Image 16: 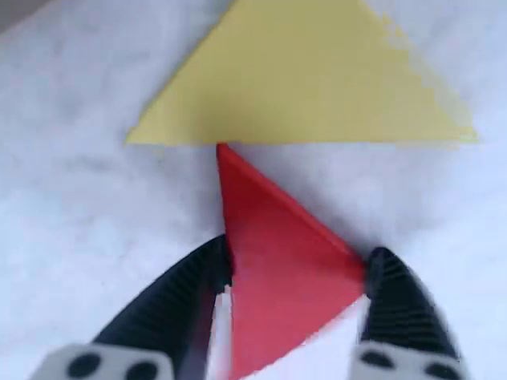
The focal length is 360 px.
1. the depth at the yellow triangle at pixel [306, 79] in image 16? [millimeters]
approx. 104 mm
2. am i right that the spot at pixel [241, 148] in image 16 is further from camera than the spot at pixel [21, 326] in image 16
no
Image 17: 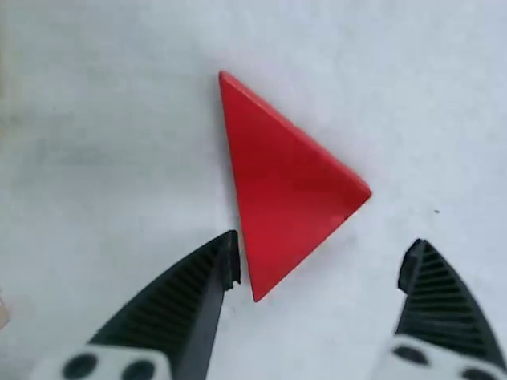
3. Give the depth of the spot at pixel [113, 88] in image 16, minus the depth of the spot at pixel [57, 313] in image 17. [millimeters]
-71 mm
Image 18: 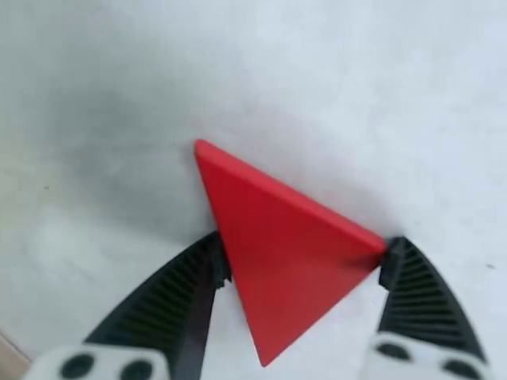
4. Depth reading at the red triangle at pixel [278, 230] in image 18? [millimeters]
approx. 114 mm
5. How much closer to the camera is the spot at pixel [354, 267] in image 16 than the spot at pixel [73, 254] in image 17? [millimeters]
33 mm
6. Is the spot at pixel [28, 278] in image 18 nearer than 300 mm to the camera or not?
yes
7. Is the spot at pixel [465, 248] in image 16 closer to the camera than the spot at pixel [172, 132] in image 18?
no
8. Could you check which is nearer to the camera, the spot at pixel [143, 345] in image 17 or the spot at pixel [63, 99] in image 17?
the spot at pixel [143, 345] in image 17
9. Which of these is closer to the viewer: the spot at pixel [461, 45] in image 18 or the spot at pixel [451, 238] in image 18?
the spot at pixel [461, 45] in image 18
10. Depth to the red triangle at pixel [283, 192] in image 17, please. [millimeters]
approx. 128 mm
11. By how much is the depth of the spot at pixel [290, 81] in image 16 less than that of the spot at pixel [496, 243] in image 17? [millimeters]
47 mm
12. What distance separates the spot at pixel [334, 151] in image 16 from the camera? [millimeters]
approx. 115 mm
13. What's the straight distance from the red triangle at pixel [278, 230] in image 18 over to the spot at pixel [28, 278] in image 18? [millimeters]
approx. 103 mm
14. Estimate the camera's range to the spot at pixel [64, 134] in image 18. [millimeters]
approx. 102 mm
